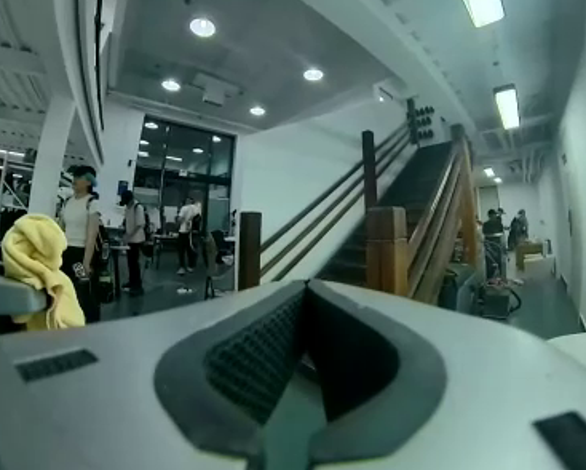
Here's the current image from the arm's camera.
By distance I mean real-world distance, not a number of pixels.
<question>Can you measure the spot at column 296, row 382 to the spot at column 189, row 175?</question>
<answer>6.56 meters</answer>
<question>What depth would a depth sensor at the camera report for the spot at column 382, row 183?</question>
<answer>3.57 meters</answer>
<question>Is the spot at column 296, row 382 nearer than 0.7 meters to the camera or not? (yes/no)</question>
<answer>no</answer>
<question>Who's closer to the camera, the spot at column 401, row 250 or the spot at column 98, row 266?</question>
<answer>the spot at column 401, row 250</answer>
